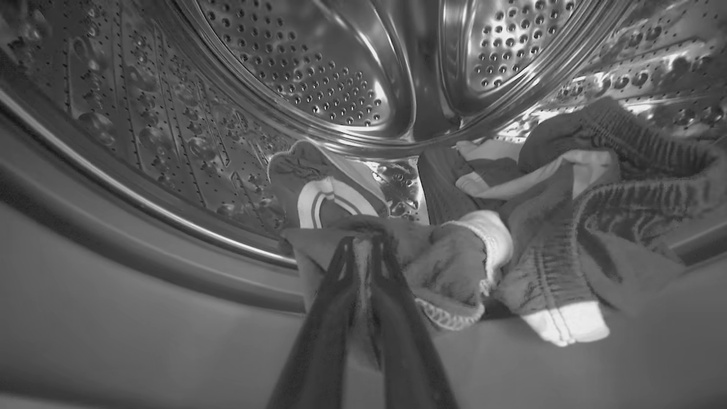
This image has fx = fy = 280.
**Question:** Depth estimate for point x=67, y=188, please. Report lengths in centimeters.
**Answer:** 11.8

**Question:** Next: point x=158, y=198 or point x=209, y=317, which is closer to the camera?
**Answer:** point x=209, y=317

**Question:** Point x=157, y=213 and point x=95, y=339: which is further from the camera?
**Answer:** point x=157, y=213

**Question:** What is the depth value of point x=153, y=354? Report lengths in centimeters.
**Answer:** 11.3

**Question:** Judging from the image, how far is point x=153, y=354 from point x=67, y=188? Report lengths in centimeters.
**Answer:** 8.5

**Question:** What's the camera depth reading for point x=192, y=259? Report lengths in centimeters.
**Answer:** 14.9

